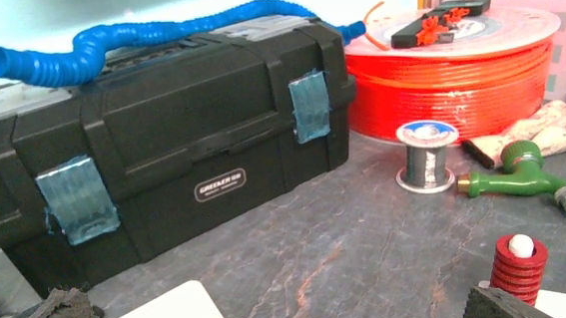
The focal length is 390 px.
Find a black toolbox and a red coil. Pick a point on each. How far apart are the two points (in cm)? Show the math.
Black toolbox: pixel (88, 181), depth ≈ 33.9 cm
Red coil: pixel (518, 276), depth ≈ 27.1 cm
Offset in the image plane ≈ 34.3 cm
Depth offset = 33.9 - 27.1 = 6.8 cm
Straight-line distance = √(offset in the image plane² + depth offset²) = √(34.3² + 6.8²) = 35.0 cm
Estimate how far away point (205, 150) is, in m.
0.391
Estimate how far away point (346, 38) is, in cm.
53.4
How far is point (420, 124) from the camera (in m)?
0.460
